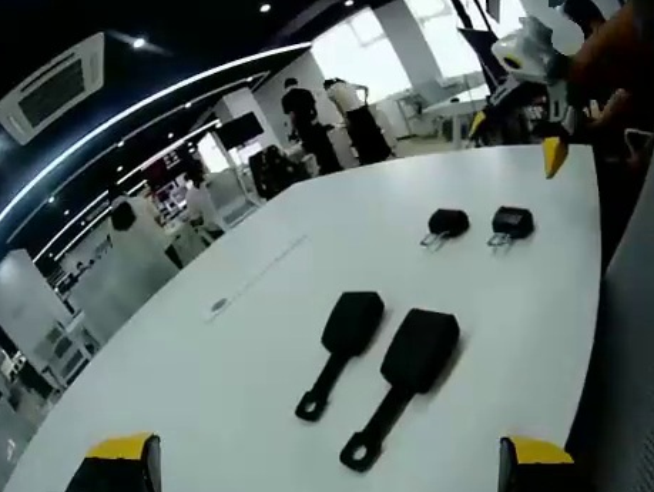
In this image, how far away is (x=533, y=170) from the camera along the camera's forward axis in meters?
0.471

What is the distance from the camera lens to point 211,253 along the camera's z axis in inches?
40.15

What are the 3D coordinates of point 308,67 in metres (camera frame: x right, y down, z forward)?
(-0.346, -3.439, 5.061)

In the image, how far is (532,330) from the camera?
0.218m

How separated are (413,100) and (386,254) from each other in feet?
14.828

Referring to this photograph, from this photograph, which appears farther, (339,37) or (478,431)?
(339,37)

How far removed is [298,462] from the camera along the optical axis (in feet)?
0.697

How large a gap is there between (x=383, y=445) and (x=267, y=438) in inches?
4.86

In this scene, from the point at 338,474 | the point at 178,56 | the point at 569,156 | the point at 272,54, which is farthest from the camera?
the point at 272,54

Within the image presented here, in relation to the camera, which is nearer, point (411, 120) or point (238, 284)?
point (238, 284)

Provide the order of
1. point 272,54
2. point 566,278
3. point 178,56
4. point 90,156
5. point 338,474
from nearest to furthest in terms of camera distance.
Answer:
point 338,474, point 566,278, point 178,56, point 90,156, point 272,54

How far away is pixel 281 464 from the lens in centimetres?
21.8

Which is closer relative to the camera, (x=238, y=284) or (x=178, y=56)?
(x=238, y=284)

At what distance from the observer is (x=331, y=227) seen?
2.154 feet

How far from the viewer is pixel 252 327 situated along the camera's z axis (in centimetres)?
44.5

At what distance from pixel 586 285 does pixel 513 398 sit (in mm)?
148

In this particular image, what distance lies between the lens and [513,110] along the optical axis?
1.100 feet

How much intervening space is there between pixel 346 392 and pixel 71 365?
278.6cm

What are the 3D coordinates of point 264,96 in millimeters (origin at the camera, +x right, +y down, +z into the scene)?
(-1357, -3359, 6025)

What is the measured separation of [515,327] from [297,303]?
30.7 centimetres

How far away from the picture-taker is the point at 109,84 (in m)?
2.854

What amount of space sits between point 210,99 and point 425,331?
6.446 meters

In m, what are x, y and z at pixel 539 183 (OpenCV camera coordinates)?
(0.362, -0.123, 0.421)
